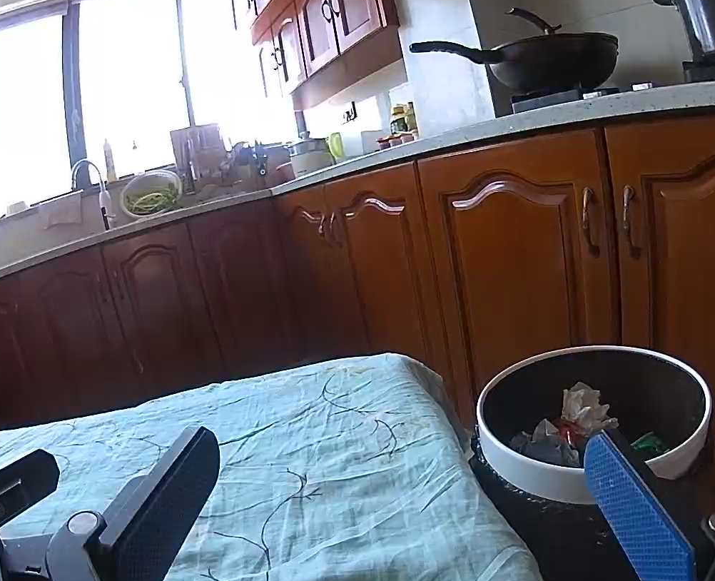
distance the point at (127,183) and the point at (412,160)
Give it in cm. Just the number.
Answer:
151.3
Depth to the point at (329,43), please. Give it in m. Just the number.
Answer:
1.542
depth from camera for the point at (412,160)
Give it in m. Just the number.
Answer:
0.946
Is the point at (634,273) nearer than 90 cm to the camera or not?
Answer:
Yes.
